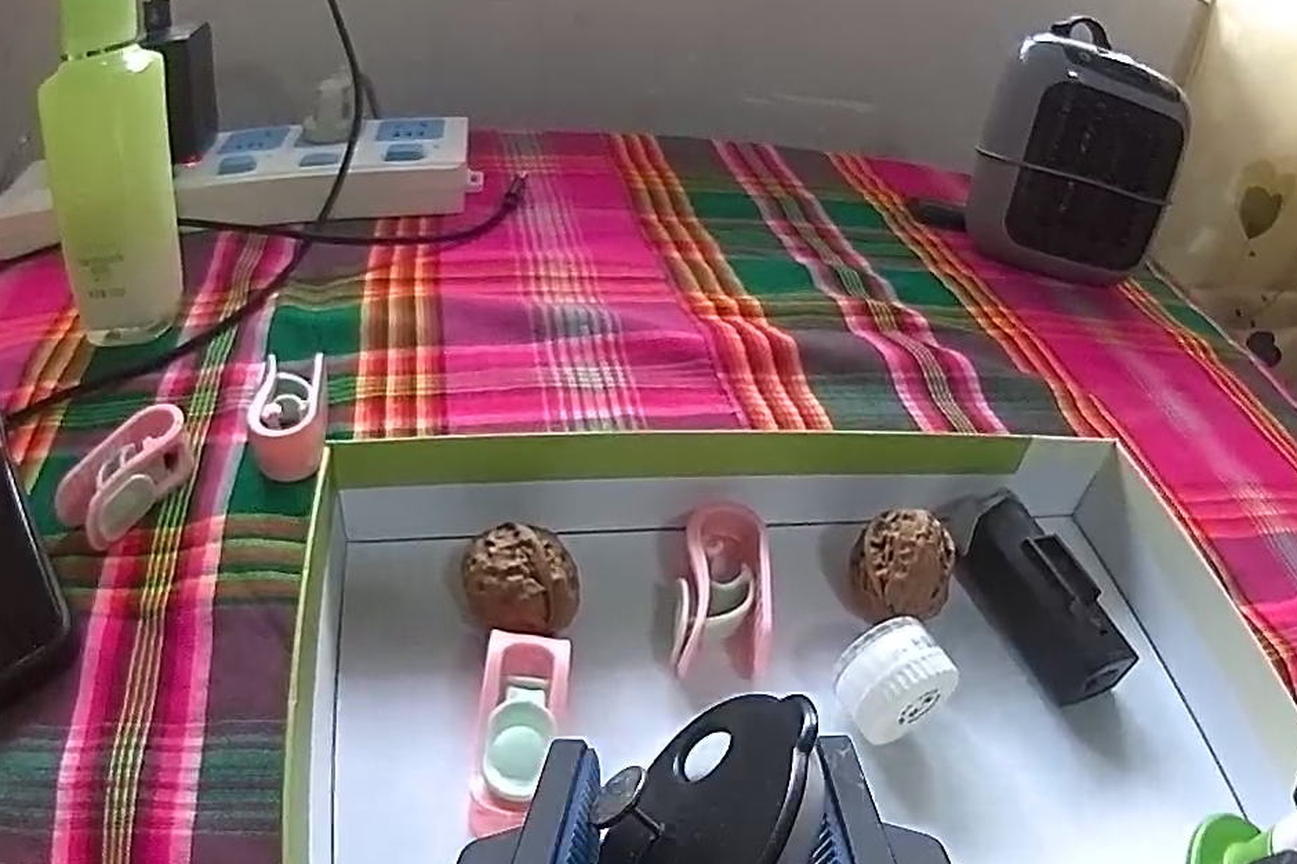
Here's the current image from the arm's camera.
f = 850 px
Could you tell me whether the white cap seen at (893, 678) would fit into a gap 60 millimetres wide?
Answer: Yes
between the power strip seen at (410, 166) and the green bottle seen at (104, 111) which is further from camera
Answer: The power strip.
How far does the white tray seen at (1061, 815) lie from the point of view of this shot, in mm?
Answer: 195 millimetres.
